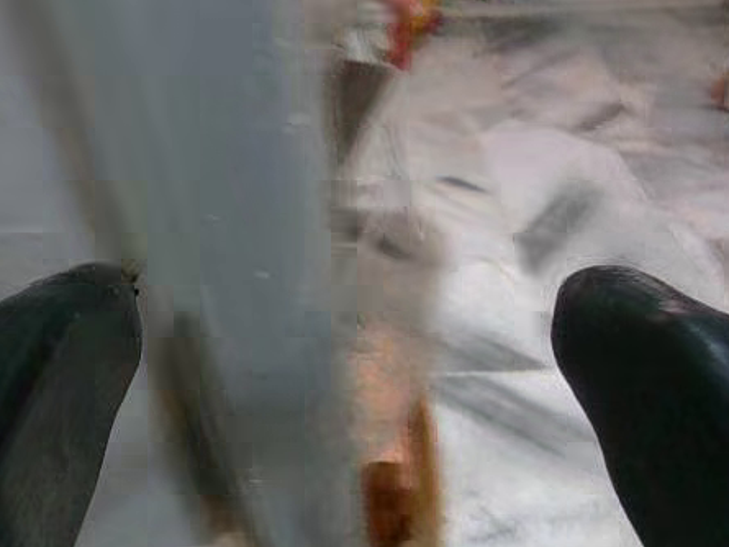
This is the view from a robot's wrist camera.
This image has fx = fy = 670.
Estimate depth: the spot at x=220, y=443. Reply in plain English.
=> The spot at x=220, y=443 sits 15.8 cm from the camera.
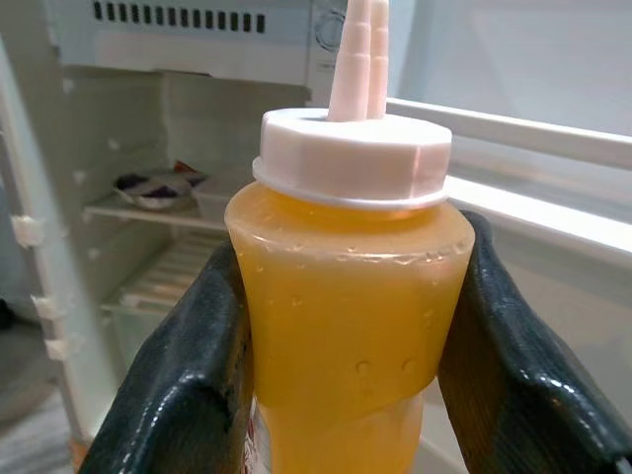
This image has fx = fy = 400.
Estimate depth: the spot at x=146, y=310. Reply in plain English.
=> The spot at x=146, y=310 sits 65.5 cm from the camera.
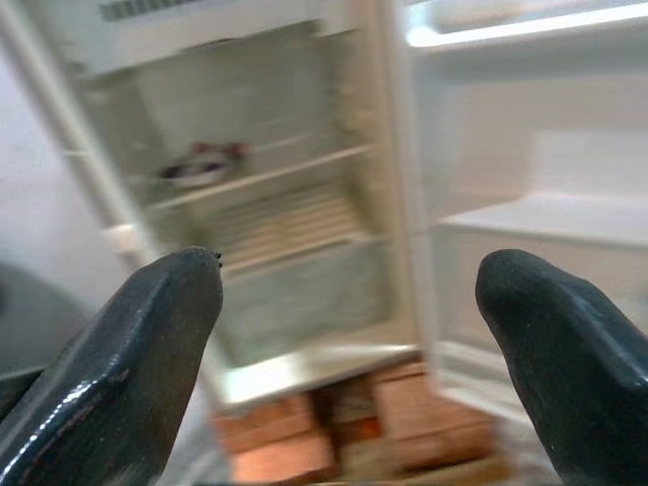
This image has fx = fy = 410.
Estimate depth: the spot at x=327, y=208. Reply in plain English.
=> The spot at x=327, y=208 sits 86.0 cm from the camera.
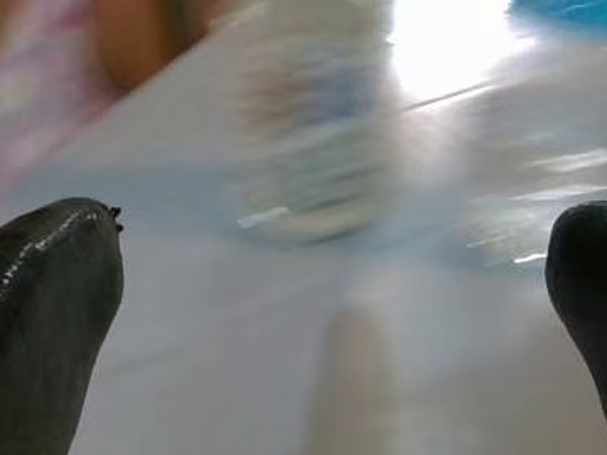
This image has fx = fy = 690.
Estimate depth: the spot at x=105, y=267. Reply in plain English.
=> The spot at x=105, y=267 sits 9.4 cm from the camera.
